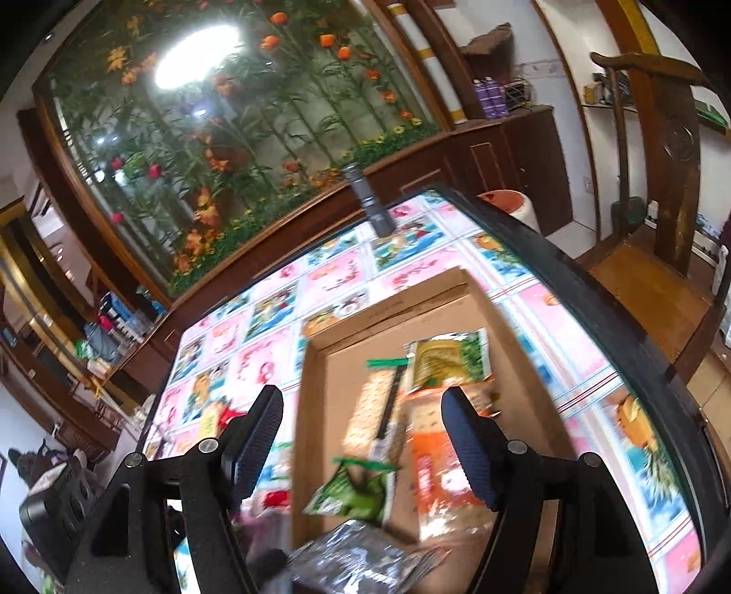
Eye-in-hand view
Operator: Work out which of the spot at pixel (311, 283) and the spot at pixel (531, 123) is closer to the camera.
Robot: spot at pixel (311, 283)
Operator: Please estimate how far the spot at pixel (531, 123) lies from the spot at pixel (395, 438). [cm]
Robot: 152.8
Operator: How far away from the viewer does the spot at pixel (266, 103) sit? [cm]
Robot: 98.7
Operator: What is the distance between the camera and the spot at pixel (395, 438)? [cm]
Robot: 20.9
